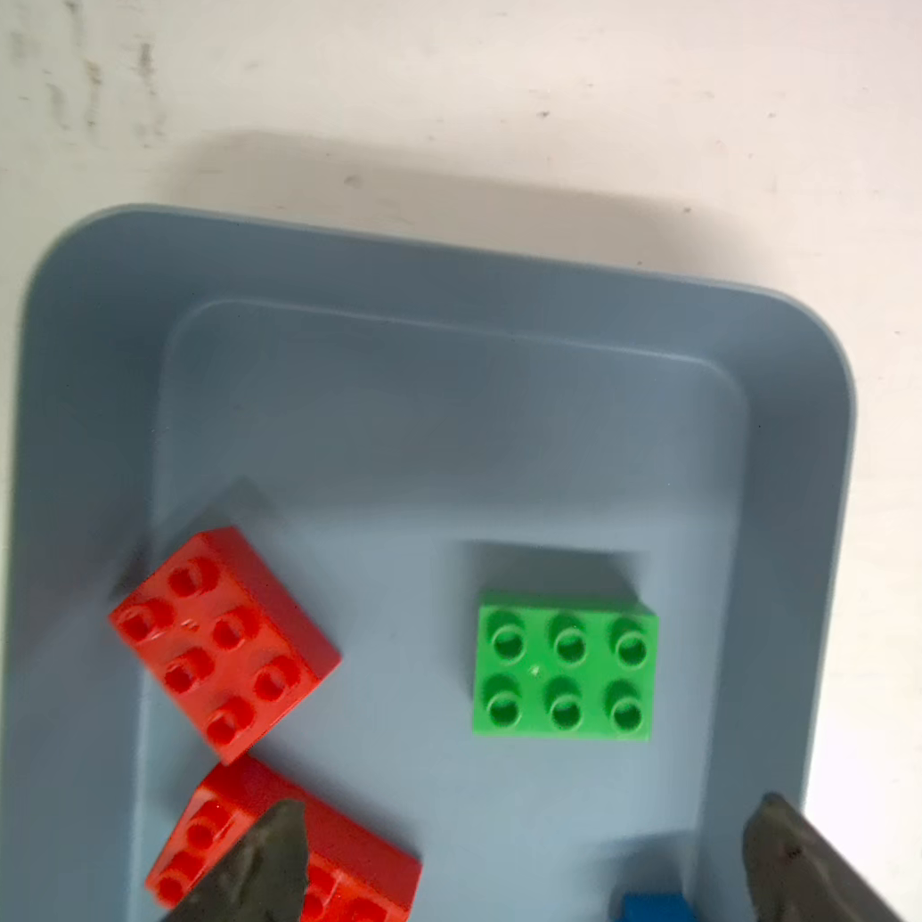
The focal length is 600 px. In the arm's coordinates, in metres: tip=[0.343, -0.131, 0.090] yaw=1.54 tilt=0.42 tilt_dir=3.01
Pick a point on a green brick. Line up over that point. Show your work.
Green brick: at (564, 671)
Spot straight below the gripper: (523, 677)
Error right in the image ≈ 0.010 m
Error up in the image ≈ 0.000 m
Image right, in the arm's axes = (cos(yaw), sin(yaw)) = (cos(1.54), sin(1.54)) = (0.031, 1.000)
Image up, in the arm's axes = (-sin(yaw), cos(yaw)) = (-1.000, 0.031)
Move = error right × image right + error up × image up = 0.010 × (0.031, 1.000) + 0.000 × (-1.000, 0.031) = (0.000, 0.010) m
Target = tip + move = (0.343, -0.131) + (0.000, 0.010) = (0.343, -0.121) m
Length of the move = √(0.000² + 0.010²) = 0.010 m
Lined up before the move (within 0.02 m)? 0.010 < 0.02, so yes
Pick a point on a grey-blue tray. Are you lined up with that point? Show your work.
Grey-blue tray: at (451, 422)
Spot straight below the gripper: (523, 677)
Error right in the image ≈ -0.021 m
Error up in the image ≈ 0.063 m
Image right, in the arm's axes = (cos(yaw), sin(yaw)) = (cos(1.54), sin(1.54)) = (0.031, 1.000)
Image up, in the arm's axes = (-sin(yaw), cos(yaw)) = (-1.000, 0.031)
Move = error right × image right + error up × image up = -0.021 × (0.031, 1.000) + 0.063 × (-1.000, 0.031) = (-0.064, -0.019) m
Target = tip + move = (0.343, -0.131) + (-0.064, -0.019) = (0.279, -0.150) m
Length of the move = √((-0.064)² + (-0.019)²) = 0.067 m
Lined up (within 0.02 m)? 0.067 ≥ 0.02, so no
